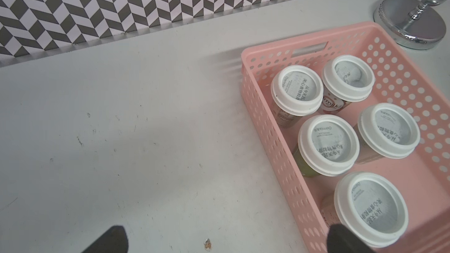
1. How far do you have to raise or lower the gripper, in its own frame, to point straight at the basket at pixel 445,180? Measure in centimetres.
Shift 13.8cm down.
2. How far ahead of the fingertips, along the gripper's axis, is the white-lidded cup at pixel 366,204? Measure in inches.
4.1in in the pointing direction.
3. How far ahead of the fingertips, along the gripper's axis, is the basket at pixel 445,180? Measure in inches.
6.7in in the pointing direction.
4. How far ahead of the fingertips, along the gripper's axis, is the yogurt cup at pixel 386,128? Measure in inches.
7.1in in the pointing direction.
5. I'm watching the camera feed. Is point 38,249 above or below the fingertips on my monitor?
In the picture, point 38,249 is below the fingertips.
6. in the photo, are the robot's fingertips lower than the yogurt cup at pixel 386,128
Yes.
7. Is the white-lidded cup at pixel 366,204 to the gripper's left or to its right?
Right, judging by the image.
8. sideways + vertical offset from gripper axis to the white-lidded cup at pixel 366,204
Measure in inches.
Shift 6.6in to the right and 4.2in down.
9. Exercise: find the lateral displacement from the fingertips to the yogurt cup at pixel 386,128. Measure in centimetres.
Probably 22.9cm to the right.
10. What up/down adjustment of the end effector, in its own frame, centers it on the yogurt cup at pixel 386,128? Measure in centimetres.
It's 5.8cm down.
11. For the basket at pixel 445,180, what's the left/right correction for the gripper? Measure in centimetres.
34.1cm to the right, more or less.
